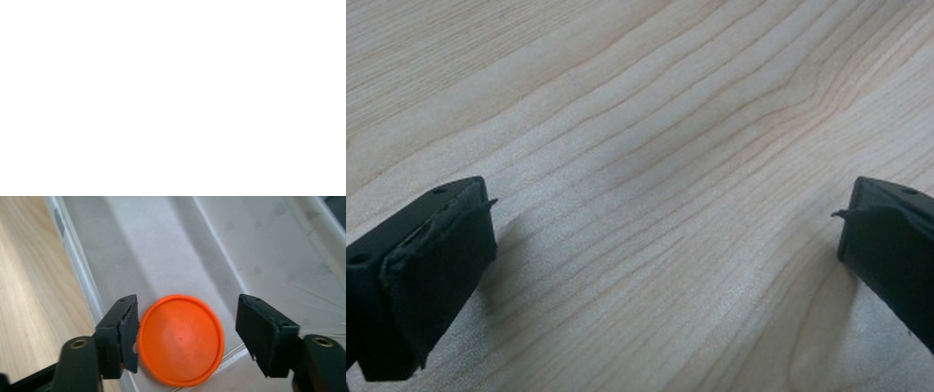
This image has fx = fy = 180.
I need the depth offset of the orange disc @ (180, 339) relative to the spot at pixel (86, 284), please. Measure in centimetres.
17.5
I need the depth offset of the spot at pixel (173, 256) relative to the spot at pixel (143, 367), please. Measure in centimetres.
6.7
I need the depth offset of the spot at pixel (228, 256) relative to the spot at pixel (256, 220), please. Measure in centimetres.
8.3
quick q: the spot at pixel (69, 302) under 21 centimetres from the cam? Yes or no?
no
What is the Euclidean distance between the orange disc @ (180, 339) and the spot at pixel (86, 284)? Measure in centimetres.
20.5
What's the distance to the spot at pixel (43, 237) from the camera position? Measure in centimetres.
30.1
